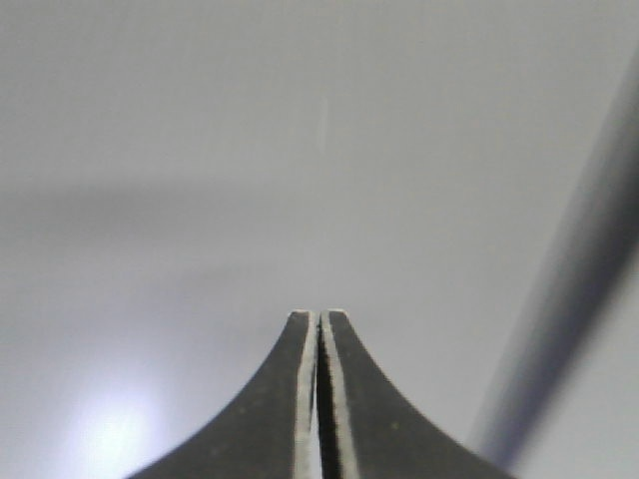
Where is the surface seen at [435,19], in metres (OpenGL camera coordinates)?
(0.046, 0.081, -0.199)

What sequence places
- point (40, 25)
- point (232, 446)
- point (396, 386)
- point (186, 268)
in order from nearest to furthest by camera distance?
point (232, 446) → point (40, 25) → point (186, 268) → point (396, 386)

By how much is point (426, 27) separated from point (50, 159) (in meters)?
0.162

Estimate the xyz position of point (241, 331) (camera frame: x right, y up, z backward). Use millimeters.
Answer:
(-42, -58, -264)

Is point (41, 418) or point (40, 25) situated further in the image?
point (41, 418)

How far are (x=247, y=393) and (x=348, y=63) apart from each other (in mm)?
158

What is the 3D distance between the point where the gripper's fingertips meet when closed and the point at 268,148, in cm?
11.8

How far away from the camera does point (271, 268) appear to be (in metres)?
0.247

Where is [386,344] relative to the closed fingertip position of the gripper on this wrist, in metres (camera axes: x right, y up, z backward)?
(0.039, -0.042, -0.173)

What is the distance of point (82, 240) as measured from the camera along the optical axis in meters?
0.224

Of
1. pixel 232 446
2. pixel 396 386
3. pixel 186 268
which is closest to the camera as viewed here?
pixel 232 446

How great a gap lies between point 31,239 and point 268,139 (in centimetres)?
11.2

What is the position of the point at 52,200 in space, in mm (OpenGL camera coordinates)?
(-113, 10, -212)

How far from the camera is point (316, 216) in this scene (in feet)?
0.773

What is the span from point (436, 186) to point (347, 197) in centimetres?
4.3

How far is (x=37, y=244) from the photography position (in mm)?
220

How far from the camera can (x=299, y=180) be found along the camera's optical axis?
0.226m

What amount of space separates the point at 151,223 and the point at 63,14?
3.51 inches

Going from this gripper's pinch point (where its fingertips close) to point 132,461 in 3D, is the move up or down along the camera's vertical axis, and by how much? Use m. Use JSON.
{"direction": "down", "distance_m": 0.117}

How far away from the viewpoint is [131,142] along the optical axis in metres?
0.208

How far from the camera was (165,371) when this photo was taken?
0.266 meters

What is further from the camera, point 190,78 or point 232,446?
point 190,78

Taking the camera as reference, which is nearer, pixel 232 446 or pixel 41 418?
pixel 232 446

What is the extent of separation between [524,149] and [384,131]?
6.9 cm

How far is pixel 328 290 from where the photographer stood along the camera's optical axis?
26.0 centimetres

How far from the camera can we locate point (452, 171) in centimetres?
23.4

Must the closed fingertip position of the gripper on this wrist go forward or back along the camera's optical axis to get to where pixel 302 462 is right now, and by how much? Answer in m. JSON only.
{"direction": "back", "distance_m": 0.057}
